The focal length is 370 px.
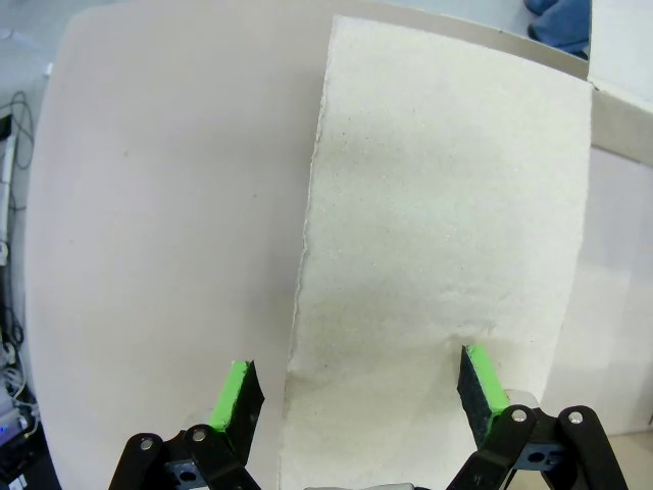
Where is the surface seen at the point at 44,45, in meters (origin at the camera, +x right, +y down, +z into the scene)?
(-1.232, -0.895, 1.088)

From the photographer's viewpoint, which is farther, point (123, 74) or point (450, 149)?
point (123, 74)

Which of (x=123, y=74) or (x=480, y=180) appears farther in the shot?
(x=123, y=74)

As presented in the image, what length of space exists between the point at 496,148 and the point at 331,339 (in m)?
0.101

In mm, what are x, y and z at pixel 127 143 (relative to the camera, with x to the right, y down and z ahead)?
(-163, -87, 263)

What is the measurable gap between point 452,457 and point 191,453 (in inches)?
4.74

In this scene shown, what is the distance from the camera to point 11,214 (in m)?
1.136

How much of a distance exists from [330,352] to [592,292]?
228 mm

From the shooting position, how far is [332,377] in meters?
0.145

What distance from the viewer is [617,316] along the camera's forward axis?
0.779 feet

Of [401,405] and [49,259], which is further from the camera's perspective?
[49,259]

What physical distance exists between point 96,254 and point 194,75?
17.1cm

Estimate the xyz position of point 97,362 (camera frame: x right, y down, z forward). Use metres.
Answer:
(-0.214, 0.105, 0.289)

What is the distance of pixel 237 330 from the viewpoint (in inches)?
10.64

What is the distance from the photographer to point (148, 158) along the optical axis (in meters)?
0.263

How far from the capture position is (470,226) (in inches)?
5.40

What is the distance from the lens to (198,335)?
0.899 feet

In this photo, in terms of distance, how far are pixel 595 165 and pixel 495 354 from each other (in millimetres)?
193

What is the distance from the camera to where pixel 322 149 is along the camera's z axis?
138 millimetres

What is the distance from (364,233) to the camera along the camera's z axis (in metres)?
0.139
